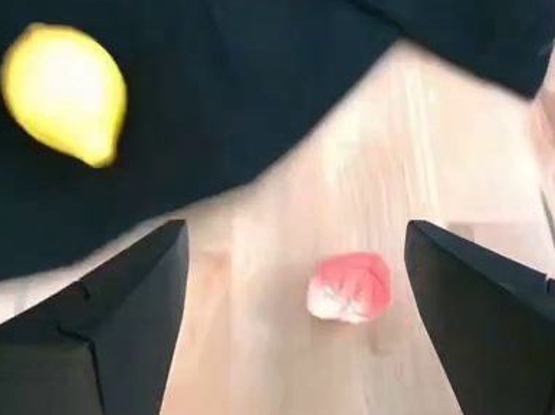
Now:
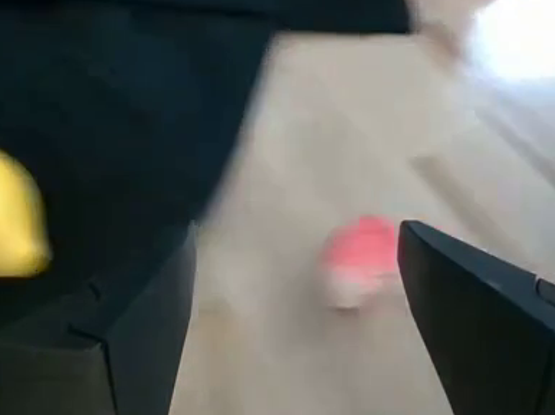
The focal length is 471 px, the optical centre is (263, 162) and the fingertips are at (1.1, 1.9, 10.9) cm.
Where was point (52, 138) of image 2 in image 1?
[153, 59]
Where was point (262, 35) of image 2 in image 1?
[384, 40]
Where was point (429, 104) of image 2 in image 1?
[500, 176]
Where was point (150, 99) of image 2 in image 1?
[250, 62]
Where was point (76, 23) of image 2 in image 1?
out of view
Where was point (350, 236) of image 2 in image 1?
[346, 266]
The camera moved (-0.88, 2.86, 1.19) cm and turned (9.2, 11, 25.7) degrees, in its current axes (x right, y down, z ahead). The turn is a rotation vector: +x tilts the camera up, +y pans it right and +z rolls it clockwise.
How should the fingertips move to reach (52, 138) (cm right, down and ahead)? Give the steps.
Same point in image 1: (153, 59)
Lens distortion: small
Without the rotation = (153, 59) rotated by (-9.2, -11, -25.7) degrees = (37, 211)
Shift in y = 211 - 138 = 73 px
Pixels from centre = 211 - 162 = 49 px
Depth = (focal length * move down - pixels from centre * move ahead) / shift = (471 * 2.86 - 49 * 1.19) / 73 = (1347.06 - 58.31) / 73 = 1288.75 / 73 = 17.7 cm
Right of the camera = (x - centre x) * depth / focal length = (52 - 263) * 17.7 / 471 = -7.9 cm
Down from the camera = (y - centre y) * depth / focal length = (138 - 162) * 17.7 / 471 = -0.9 cm
From the fingertips = (right, down, depth) - fingertips = (-7.9, -0.9, 17.7) - (1.1, 1.9, 10.9) = (-9.0, -2.8, 6.8) cm
Is that point where the fingertips would close? no
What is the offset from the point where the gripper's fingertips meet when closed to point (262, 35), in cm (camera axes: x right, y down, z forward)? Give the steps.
Same point in image 1: (384, 40)
Lens distortion: small
Without the rotation = (384, 40) rotated by (-9.2, -11, -25.7) degrees = (247, 99)
Shift in y = 99 - 35 = 64 px
Pixels from centre = 99 - 162 = -63 px
Depth = (focal length * move down - pixels from centre * move ahead) / shift = (471 * 2.86 - (-63) * 1.19) / 64 = (1347.06 - (-74.97)) / 64 = 1422.03 / 64 = 22.2 cm
Right of the camera = (x - centre x) * depth / focal length = (262 - 263) * 22.2 / 471 = 0.0 cm
Down from the camera = (y - centre y) * depth / focal length = (35 - 162) * 22.2 / 471 = -6.0 cm
From the fingertips = (right, down, depth) - fingertips = (0.0, -6.0, 22.2) - (1.1, 1.9, 10.9) = (-1.1, -7.9, 11.3) cm
Is that point where the fingertips would close? no
